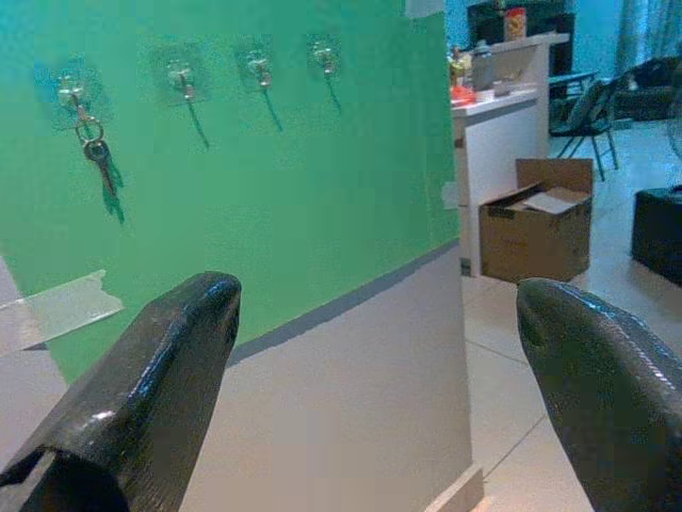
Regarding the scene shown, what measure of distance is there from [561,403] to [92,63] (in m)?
0.427

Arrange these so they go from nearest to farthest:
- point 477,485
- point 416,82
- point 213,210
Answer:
point 213,210 → point 416,82 → point 477,485

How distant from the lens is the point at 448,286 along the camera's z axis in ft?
2.316

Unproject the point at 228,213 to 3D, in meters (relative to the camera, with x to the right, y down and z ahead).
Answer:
(-0.122, -0.043, 0.455)

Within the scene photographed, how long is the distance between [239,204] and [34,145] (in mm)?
182

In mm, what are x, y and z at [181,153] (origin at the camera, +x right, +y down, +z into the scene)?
(-158, -98, 418)

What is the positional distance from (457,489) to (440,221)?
52.4 centimetres

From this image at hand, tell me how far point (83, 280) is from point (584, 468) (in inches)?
16.40

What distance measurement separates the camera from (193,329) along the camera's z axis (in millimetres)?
75

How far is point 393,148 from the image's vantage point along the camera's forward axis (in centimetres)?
57.9

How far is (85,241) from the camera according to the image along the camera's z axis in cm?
38.3

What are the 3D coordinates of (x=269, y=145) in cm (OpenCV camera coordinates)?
(-8.2, -11.9, 47.0)

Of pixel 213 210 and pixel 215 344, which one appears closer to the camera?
pixel 215 344

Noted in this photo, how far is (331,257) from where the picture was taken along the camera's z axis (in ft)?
1.803

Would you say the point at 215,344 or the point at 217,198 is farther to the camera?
the point at 217,198

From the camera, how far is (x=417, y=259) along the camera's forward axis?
64.9 cm

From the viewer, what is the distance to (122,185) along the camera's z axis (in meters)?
0.392

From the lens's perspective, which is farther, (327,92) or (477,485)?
(477,485)

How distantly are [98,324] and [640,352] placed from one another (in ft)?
1.428

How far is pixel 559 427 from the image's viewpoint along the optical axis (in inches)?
3.30

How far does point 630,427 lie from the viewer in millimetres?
64

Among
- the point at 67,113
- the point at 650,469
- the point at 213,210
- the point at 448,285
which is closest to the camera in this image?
the point at 650,469

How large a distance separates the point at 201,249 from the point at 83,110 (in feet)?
0.524
